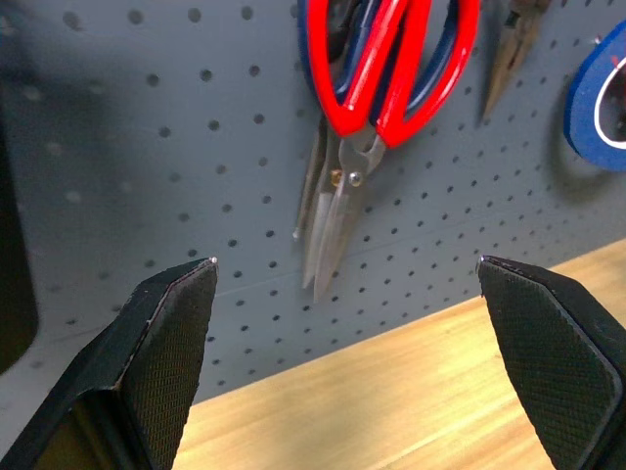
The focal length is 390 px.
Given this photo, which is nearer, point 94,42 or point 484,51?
point 94,42

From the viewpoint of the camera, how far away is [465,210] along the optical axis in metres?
0.311

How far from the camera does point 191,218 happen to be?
22.1 centimetres

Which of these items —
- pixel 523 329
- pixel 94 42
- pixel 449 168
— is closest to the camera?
pixel 523 329

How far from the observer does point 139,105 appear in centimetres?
17.9

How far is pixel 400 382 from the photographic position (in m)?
0.309

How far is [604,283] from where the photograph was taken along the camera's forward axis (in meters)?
0.392

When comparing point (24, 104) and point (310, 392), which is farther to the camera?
point (310, 392)

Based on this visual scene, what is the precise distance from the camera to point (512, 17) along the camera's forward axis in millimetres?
219

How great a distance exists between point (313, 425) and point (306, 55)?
245 millimetres

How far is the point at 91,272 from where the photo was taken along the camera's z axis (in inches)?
8.46

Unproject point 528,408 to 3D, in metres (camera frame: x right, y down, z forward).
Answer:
(0.047, 0.037, 0.081)

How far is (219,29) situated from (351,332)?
251mm

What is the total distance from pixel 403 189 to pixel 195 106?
152 mm

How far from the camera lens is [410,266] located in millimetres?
323

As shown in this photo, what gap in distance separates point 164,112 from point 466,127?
0.195 m

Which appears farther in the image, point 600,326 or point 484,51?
point 484,51

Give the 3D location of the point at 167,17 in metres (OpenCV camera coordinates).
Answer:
(-0.062, -0.096, 0.165)

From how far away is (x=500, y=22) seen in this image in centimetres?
22.8

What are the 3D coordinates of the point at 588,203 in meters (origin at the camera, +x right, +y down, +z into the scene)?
(0.275, -0.034, 0.375)

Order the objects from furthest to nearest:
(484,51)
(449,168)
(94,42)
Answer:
(449,168) > (484,51) > (94,42)

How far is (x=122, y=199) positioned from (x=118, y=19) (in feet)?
0.277

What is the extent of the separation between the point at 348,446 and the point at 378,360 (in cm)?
8.0
